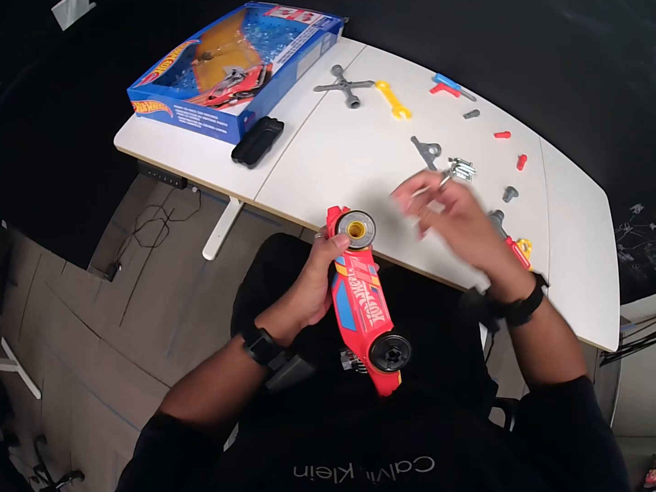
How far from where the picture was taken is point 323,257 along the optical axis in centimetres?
28.6

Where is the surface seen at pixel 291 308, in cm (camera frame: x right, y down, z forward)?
(-4.2, 7.1, 31.4)

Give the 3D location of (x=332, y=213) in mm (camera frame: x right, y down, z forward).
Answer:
(5, -36, 311)

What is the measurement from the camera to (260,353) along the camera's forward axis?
312 millimetres

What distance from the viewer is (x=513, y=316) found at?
265 mm

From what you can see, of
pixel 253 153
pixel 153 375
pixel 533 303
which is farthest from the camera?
pixel 153 375

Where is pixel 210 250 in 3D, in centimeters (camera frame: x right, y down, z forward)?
(-48.8, 1.7, 109.2)

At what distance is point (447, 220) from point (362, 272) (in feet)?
0.347

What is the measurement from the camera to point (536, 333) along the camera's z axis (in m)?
0.251

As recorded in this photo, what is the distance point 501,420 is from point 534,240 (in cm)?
38.8

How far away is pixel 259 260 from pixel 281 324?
29.1 centimetres

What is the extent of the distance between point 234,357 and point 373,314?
176mm

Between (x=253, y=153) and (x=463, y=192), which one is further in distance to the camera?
(x=253, y=153)

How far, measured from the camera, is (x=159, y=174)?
0.479m

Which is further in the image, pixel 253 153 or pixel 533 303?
pixel 253 153

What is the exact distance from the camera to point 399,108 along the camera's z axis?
0.559m

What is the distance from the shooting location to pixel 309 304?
0.312m

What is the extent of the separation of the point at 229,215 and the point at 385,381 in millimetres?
1031

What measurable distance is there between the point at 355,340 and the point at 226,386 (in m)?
0.166

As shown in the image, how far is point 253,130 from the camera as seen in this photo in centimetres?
46.3

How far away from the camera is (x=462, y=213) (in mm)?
256

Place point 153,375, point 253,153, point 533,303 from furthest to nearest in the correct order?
point 153,375 → point 253,153 → point 533,303
